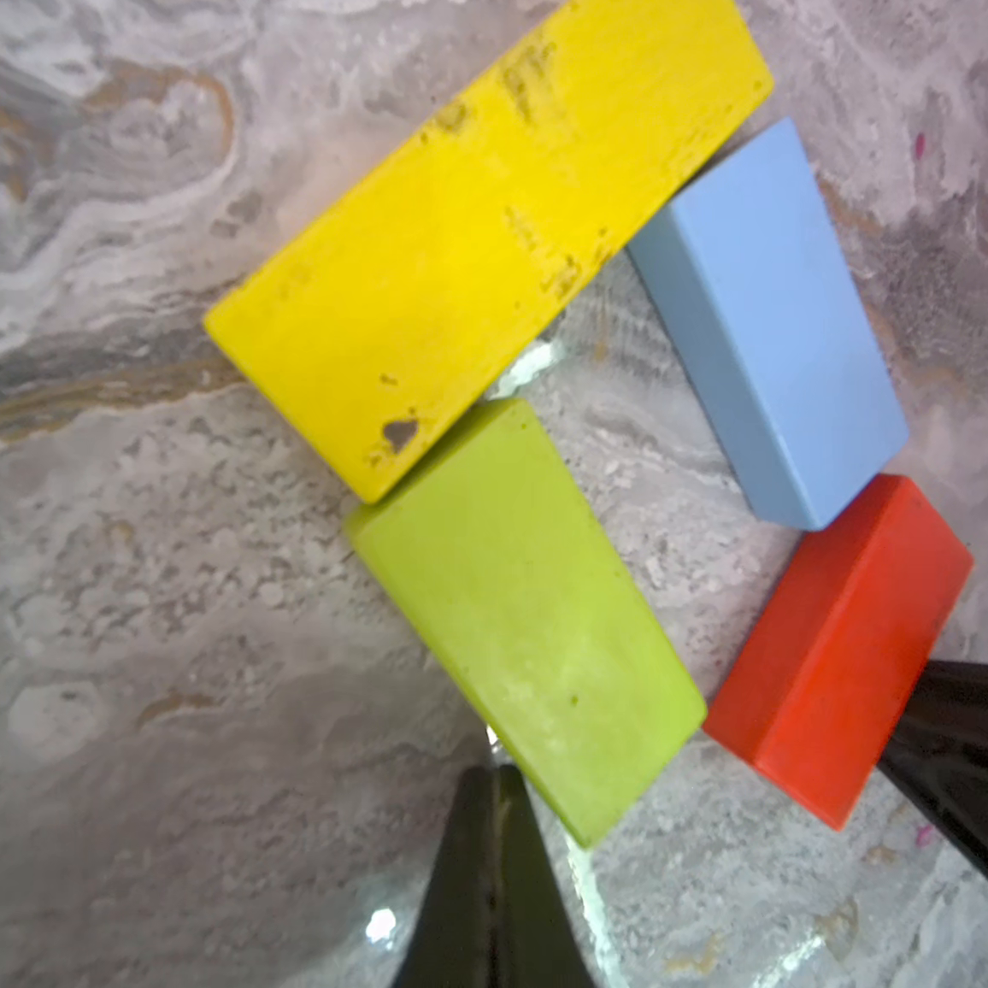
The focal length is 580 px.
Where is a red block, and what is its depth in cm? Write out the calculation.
Position in the image: (808, 704)
Edge pixels: (770, 778), (923, 496)
Size in the image = sqrt((923 - 770)^2 + (778 - 496)^2) = 321 px
Actual size: about 5.8 cm
Depth = focal length * actual size / size in the image = 580 * 5.8 / 321 = 10.5 cm
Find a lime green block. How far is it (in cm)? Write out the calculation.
Position in the image: (484, 544)
Edge pixels: (457, 683), (620, 560)
Size in the image = sqrt((620 - 457)^2 + (683 - 560)^2) = 204 px
Actual size: about 2.9 cm
Depth = focal length * actual size / size in the image = 580 * 2.9 / 204 = 8.2 cm
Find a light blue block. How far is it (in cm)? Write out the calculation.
Position in the image: (740, 259)
Edge pixels: (704, 173), (856, 493)
Size in the image = sqrt((856 - 704)^2 + (493 - 173)^2) = 354 px
Actual size: about 5.9 cm
Depth = focal length * actual size / size in the image = 580 * 5.9 / 354 = 9.7 cm
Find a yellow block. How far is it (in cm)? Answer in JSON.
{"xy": [392, 309], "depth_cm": 7.3}
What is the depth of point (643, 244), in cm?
9.6
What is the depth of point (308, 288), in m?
0.069
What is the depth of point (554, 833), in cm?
10.4
